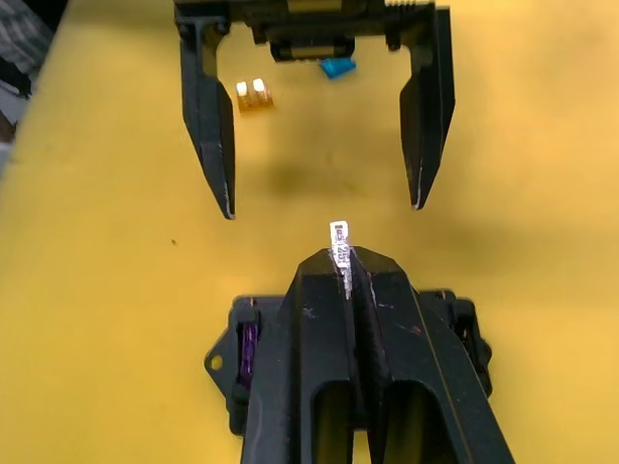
- The spot at (x=243, y=107) farther than the spot at (x=333, y=279) by?
a) 14 cm b) 23 cm c) 40 cm
- a
- Estimate the distance between the camera and the spot at (x=416, y=150).
a) 2 cm b) 4 cm c) 15 cm d) 8 cm
- c
- What's the distance to the seemingly grey fuse located at (x=340, y=251) from the camera position?
a) 9 cm b) 5 cm
- a
